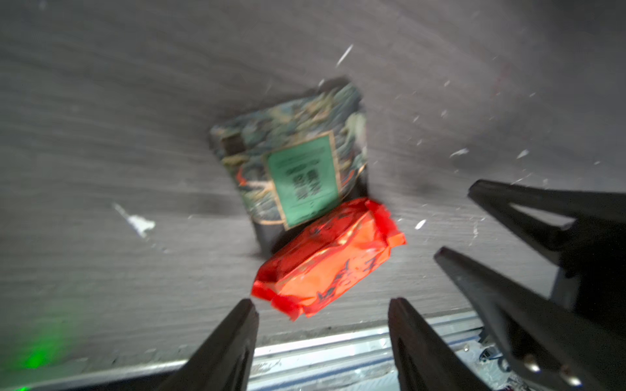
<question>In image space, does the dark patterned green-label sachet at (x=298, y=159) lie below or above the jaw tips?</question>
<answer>above</answer>
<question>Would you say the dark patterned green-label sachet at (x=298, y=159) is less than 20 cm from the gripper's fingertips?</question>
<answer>yep</answer>
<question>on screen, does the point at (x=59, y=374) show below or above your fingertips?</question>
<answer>below</answer>
